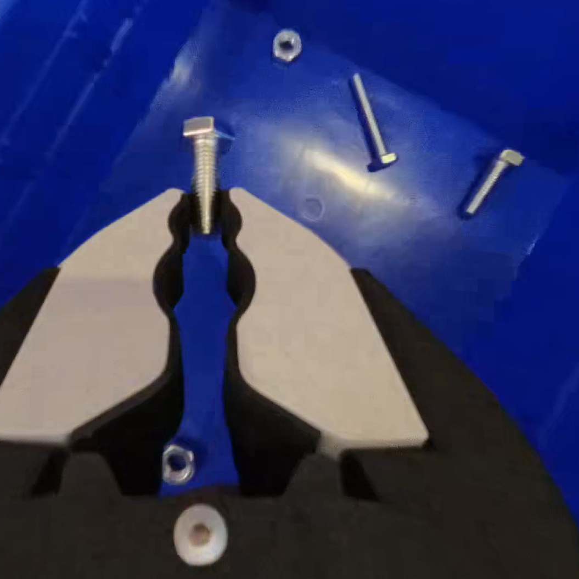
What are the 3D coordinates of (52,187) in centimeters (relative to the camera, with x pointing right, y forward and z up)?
(-9.5, 15.8, 4.1)

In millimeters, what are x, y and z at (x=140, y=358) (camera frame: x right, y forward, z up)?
(-26, 73, -11)

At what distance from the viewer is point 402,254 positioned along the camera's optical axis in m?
0.213

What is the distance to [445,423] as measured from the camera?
0.074 meters

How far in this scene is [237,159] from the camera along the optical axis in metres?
0.203

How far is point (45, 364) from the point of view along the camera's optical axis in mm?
69

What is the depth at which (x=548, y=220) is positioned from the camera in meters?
0.218

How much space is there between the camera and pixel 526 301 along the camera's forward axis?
0.678 ft

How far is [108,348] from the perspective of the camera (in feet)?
0.241

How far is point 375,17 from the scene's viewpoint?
0.193m

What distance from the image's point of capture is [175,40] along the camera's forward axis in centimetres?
18.4

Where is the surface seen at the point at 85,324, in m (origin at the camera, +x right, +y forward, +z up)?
(-0.038, 0.077, -0.006)
